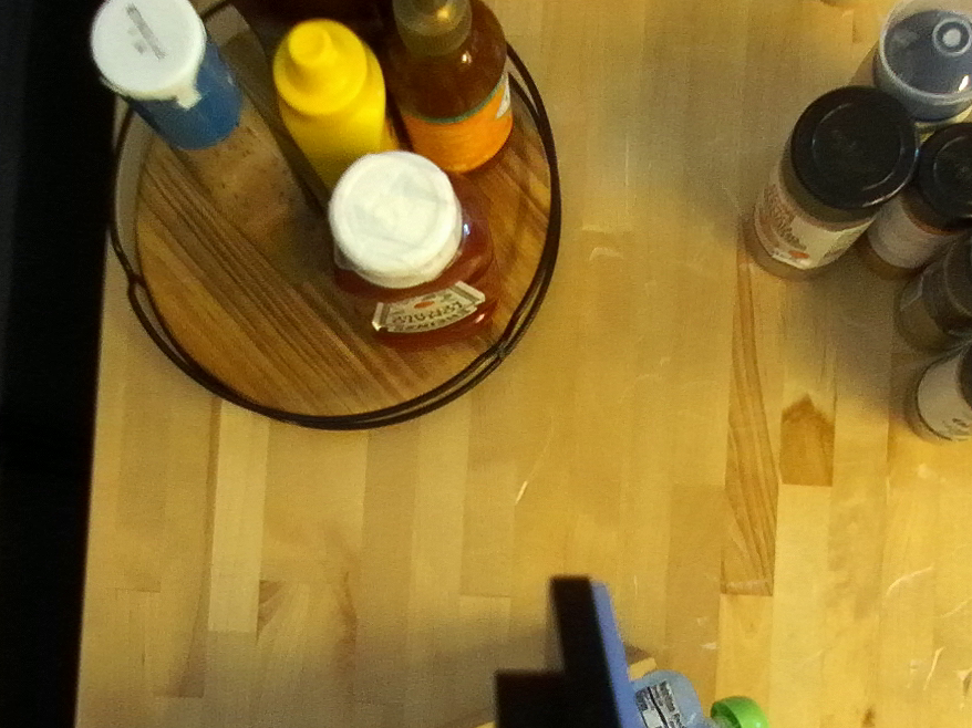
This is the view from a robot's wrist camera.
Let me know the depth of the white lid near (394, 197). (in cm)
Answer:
About 47.5 cm.
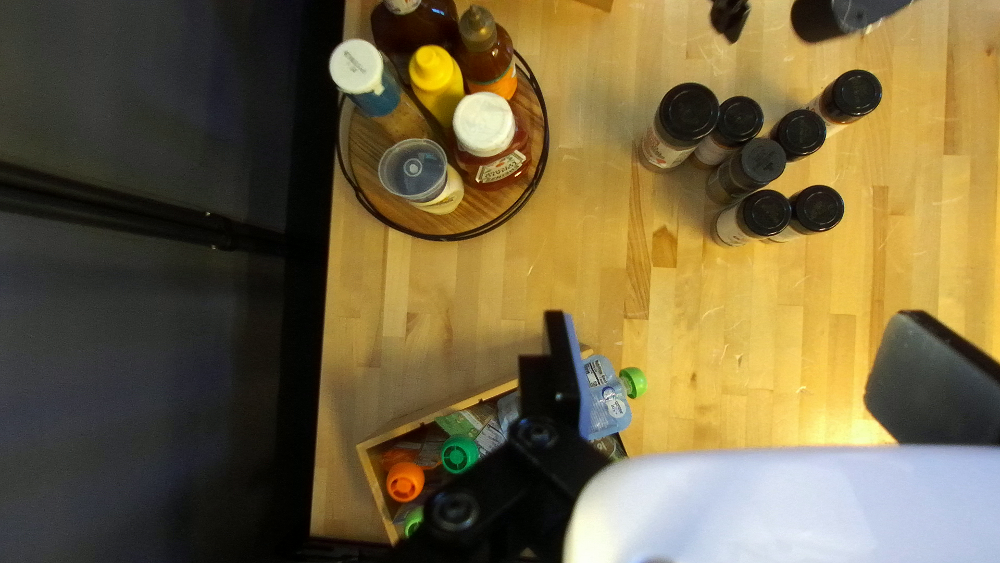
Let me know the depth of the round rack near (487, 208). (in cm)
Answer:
About 62.4 cm.
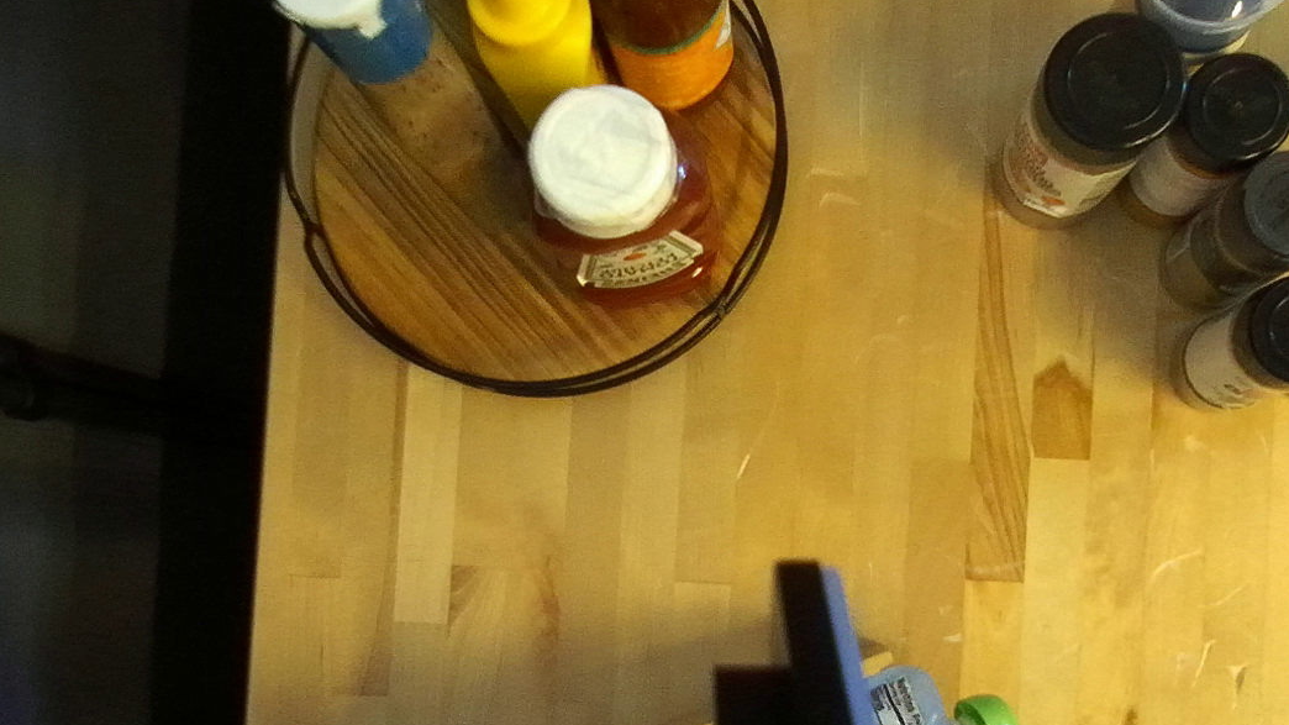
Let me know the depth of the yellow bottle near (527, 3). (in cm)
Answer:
About 48.2 cm.
